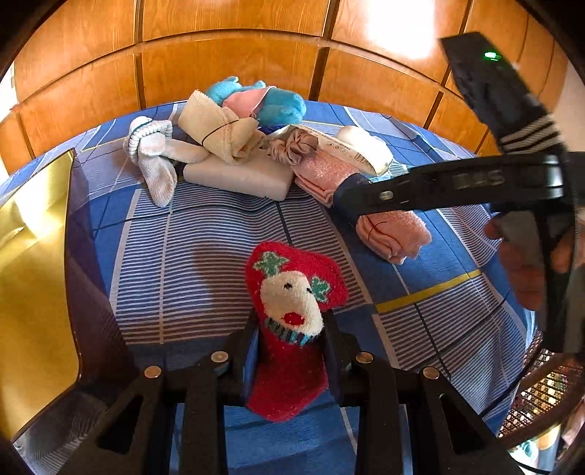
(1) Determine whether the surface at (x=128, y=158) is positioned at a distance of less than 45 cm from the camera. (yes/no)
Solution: Yes
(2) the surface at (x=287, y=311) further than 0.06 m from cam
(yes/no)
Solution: Yes
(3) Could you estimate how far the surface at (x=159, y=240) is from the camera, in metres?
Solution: 0.146 m
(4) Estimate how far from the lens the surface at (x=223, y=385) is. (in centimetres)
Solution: 6.4 cm
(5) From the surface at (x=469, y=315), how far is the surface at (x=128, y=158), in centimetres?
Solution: 39.7 cm
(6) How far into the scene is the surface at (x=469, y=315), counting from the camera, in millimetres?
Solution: 143 mm
